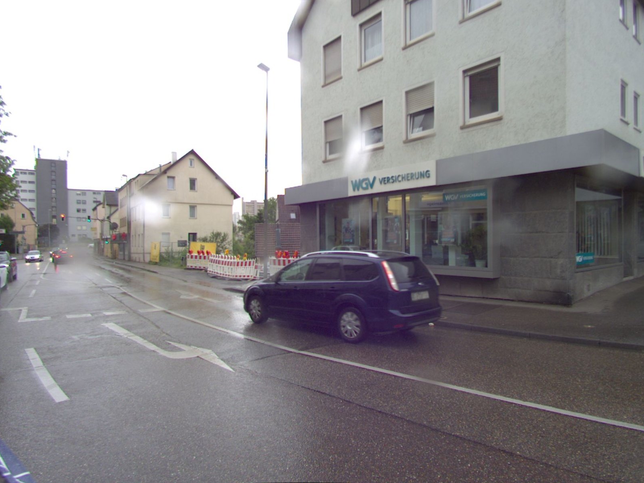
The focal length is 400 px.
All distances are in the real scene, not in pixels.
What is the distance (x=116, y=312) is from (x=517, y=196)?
10130 millimetres

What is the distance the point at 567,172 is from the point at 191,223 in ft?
127

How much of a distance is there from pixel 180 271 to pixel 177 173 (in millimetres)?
16986

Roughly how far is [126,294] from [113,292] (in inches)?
61.1

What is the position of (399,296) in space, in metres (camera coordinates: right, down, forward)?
(1.15, 0.81, 6.09)

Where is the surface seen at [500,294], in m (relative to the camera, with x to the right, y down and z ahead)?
(4.39, 1.26, 10.07)

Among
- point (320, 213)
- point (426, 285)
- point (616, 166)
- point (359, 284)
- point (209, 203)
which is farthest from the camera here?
point (209, 203)

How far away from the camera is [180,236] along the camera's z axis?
137ft

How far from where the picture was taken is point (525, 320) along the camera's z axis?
384 inches

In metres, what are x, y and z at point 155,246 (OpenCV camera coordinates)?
(-15.53, 0.42, 36.79)

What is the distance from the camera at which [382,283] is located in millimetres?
6314

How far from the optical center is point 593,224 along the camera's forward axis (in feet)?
43.9

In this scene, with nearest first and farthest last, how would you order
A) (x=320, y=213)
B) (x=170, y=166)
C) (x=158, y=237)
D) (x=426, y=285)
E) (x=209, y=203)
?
1. (x=426, y=285)
2. (x=320, y=213)
3. (x=158, y=237)
4. (x=209, y=203)
5. (x=170, y=166)

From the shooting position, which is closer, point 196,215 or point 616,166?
point 616,166

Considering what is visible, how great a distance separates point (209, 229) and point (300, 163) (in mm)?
30012

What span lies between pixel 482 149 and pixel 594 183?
3295mm

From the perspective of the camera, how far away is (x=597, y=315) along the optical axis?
26.8 feet

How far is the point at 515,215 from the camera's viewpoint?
9750mm

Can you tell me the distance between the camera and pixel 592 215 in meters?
13.4

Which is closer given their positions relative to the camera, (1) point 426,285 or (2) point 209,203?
(1) point 426,285

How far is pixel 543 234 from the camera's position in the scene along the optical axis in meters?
9.37

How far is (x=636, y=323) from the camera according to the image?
24.5ft

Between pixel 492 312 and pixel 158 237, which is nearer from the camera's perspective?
pixel 492 312
